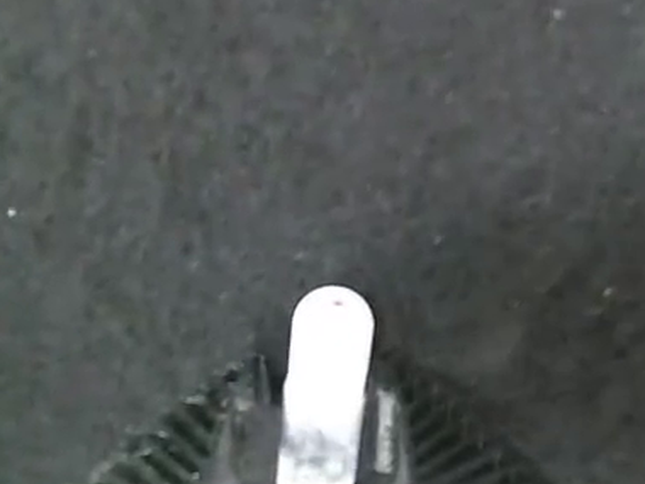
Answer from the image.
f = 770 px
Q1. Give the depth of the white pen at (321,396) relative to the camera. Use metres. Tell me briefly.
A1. Somewhere near 0.115 m.

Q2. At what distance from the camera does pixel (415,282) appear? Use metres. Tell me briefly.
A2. It's about 0.105 m away.

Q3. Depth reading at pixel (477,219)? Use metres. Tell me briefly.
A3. Pixel (477,219) sits about 0.100 m away.

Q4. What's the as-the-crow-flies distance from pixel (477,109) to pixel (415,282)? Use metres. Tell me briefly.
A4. The distance is about 0.025 m.

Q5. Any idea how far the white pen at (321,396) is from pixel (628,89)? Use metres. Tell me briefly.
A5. About 0.060 m.

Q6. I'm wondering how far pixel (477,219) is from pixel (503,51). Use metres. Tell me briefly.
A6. Roughly 0.021 m in a straight line.

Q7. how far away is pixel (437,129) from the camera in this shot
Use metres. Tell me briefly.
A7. Maybe 0.095 m.

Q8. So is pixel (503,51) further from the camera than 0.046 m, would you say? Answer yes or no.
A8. yes

